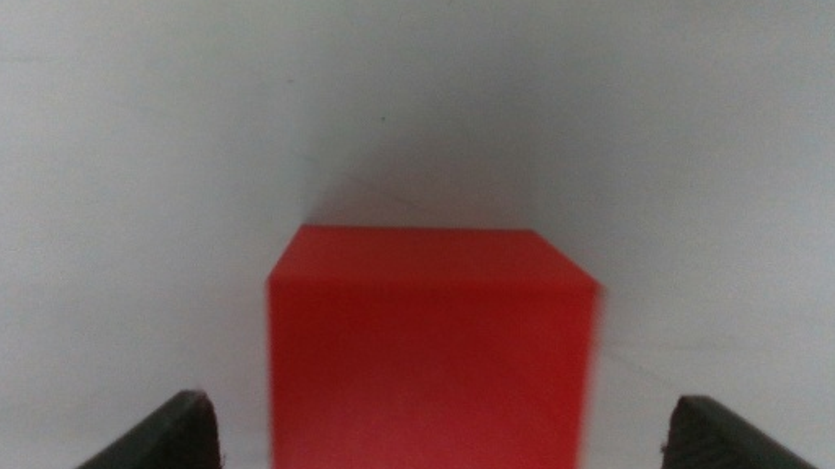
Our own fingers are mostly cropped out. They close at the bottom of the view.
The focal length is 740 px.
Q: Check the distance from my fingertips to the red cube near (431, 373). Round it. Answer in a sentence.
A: Measured from the fingertips, the red cube near (431, 373) is 2cm away.
